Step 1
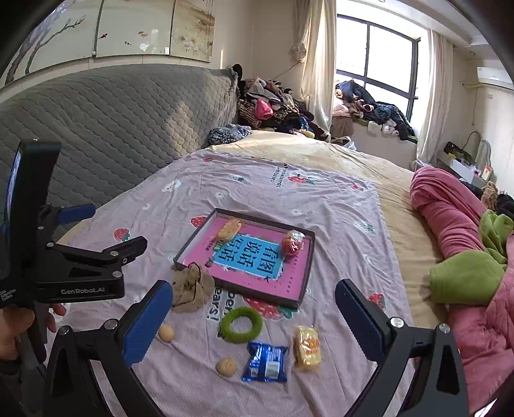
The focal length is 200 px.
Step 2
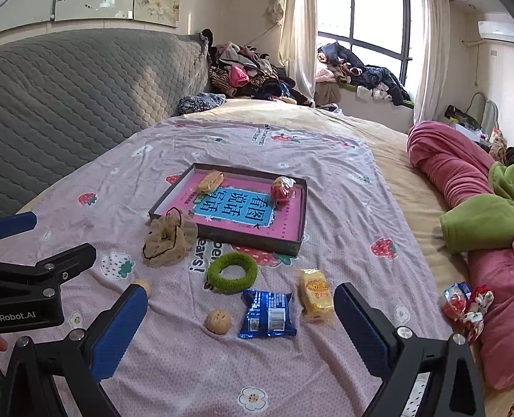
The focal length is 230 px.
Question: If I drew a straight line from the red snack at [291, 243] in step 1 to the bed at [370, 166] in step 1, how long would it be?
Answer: 106.3 centimeters

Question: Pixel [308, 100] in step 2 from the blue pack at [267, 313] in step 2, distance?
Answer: 230.6 centimeters

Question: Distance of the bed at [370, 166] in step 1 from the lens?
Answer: 113.8 centimeters

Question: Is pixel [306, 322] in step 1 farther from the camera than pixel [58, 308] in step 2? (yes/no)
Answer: yes

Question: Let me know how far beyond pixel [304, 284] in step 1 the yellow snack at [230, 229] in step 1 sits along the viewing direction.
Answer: 10.9 centimeters

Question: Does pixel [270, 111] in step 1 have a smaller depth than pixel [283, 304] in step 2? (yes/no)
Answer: no

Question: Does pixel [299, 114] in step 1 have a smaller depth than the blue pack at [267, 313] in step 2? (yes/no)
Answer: no

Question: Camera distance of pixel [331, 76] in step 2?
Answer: 227.5 centimeters

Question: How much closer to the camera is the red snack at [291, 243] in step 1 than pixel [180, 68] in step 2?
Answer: 76.1 centimeters

